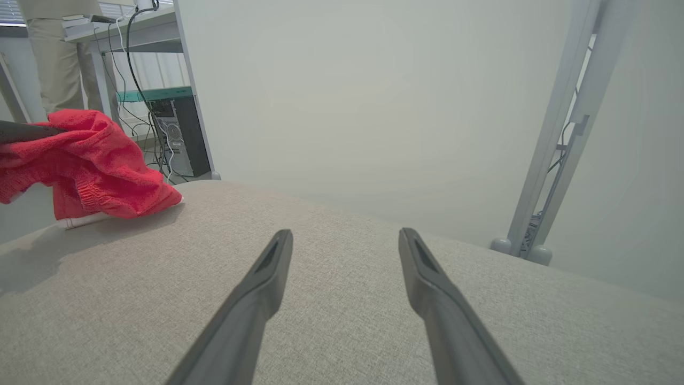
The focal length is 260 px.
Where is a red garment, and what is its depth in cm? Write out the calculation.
Pixel: (84, 161)
Endpoints: (88, 110), (91, 214)
Size in pixels = √((91 − 88)² + (214 − 110)²) = 104 px
True size ≈ 12.4 cm
Depth = focal length × true size ÷ size in pixels = 260 × 12.4 ÷ 104 = 31.0 cm
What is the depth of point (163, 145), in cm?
137.6
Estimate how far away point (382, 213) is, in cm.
68.8
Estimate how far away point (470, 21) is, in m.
0.44
